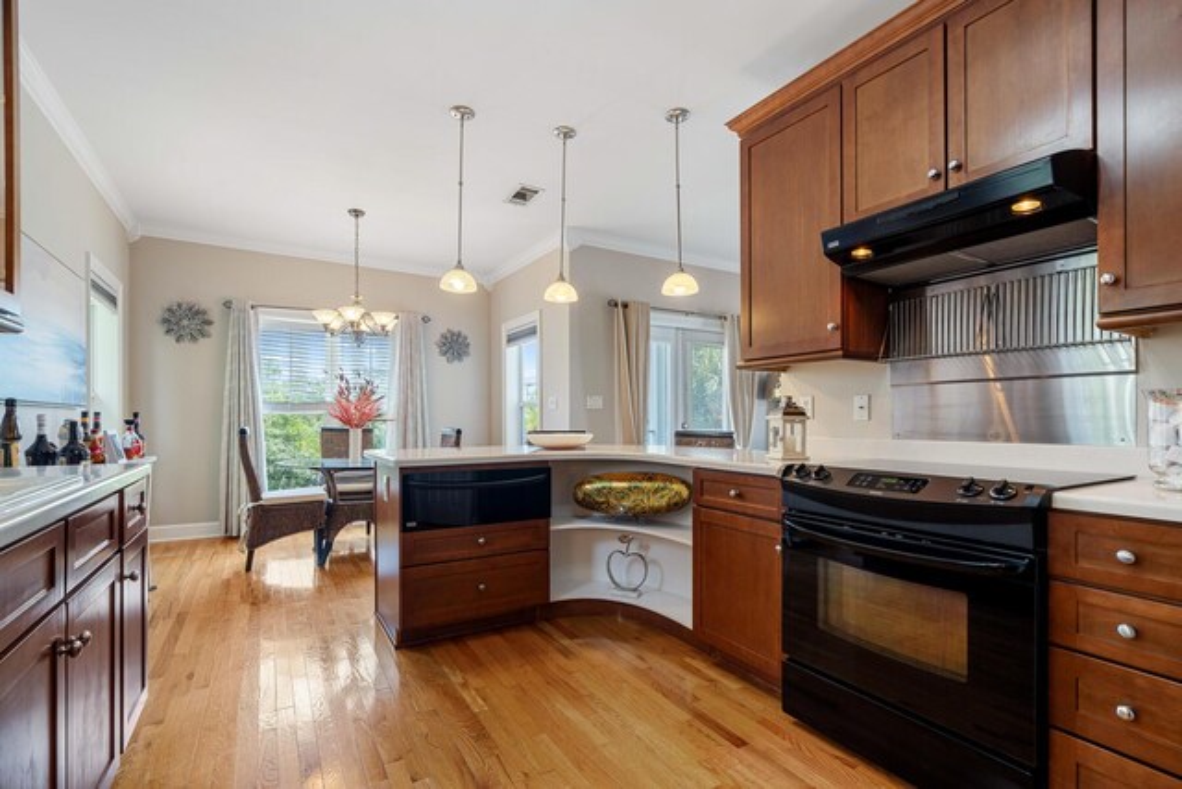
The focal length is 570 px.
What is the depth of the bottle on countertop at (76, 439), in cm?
241.8
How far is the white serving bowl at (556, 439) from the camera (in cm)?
319.9
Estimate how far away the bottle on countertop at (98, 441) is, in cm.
261.7
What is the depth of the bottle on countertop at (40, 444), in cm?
230.5
